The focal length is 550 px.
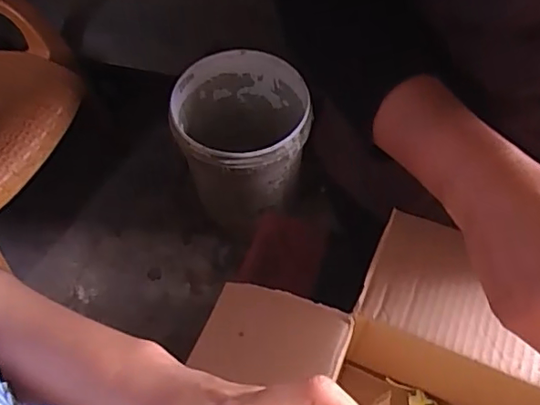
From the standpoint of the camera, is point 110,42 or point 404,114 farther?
point 110,42

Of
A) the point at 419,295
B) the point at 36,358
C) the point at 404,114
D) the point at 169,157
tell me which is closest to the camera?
the point at 36,358

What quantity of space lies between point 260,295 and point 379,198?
0.804ft

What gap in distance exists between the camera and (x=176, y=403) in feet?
0.77

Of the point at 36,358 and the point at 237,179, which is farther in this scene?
the point at 237,179

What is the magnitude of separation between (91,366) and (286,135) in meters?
0.90

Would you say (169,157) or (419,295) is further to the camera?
(169,157)

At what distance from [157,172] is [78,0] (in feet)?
1.59

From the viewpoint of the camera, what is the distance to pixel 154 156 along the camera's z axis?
1356 mm

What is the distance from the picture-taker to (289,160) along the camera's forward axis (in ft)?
3.83

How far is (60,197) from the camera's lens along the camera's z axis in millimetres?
1407

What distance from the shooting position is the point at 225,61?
49.73 inches

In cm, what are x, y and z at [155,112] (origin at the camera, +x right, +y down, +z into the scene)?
(-27.7, -21.8, 133.4)

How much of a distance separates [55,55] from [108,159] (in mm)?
271

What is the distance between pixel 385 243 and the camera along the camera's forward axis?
19.96 inches

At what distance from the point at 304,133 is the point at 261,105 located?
0.884 feet

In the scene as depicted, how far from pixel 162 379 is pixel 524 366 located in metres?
0.32

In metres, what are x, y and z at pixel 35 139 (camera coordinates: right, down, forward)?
(-0.516, -0.139, 1.211)

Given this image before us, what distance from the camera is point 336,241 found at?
0.68 m

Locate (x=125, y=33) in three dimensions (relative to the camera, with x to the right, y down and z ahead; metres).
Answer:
(-0.363, -0.425, 1.384)

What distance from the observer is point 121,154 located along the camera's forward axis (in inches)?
53.75

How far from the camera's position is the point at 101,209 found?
4.616ft

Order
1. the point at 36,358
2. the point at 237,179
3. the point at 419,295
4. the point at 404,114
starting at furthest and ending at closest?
1. the point at 237,179
2. the point at 419,295
3. the point at 404,114
4. the point at 36,358
